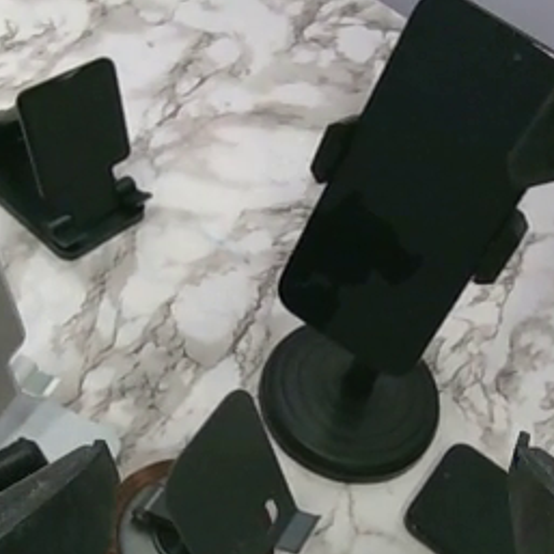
> Find a phone and give the pixel.
x=410, y=179
